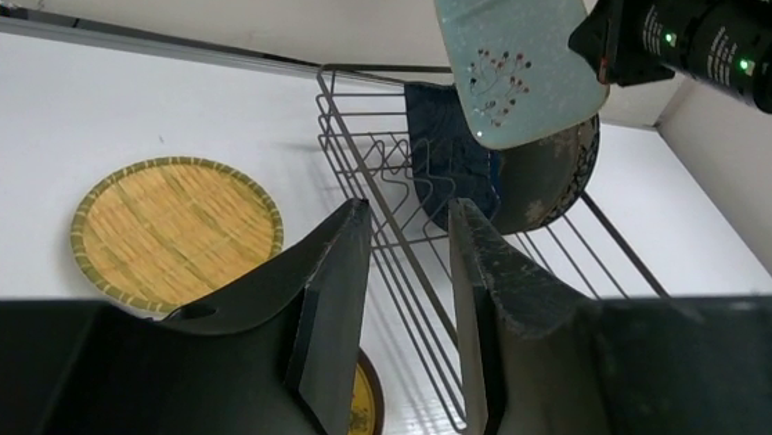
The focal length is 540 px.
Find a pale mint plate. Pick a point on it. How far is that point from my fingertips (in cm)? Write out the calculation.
Where the fingertips would meet: pixel (407, 207), depth ≈ 14.9 cm
Pale mint plate: pixel (509, 4), depth ≈ 49.7 cm
Forward = object depth - fingertip depth = 49.7 - 14.9 = 34.8 cm
Right of the fingertips ≈ 8.1 cm
Down from the fingertips ≈ -14.7 cm
Straight-line distance = √(forward² + right² + down²) = √(34.8² + 8.1² + (-14.7)²) = 38.6 cm
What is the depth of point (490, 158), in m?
0.565
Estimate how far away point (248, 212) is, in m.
0.536
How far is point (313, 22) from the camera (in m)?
0.756
